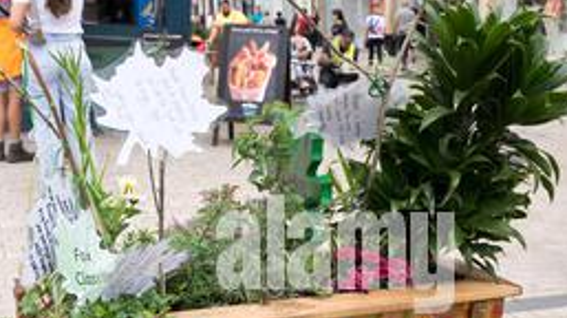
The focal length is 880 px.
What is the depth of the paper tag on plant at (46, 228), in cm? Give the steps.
Opposite edges: (63, 174), (30, 284)
Real size ≈ 23.3 cm
Size in pixels = √((63 - 30)² + (284 - 174)²) = 115 px
Depth = focal length × real size / size in pixels = 880 × 23.3 / 115 = 178.3 cm
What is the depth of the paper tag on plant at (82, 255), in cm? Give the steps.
Opposite edges: (86, 210), (86, 300)
Real size ≈ 16.7 cm
Size in pixels = 300 - 210 = 90 px
Depth = focal length × real size / size in pixels = 880 × 16.7 / 90 = 163.3 cm
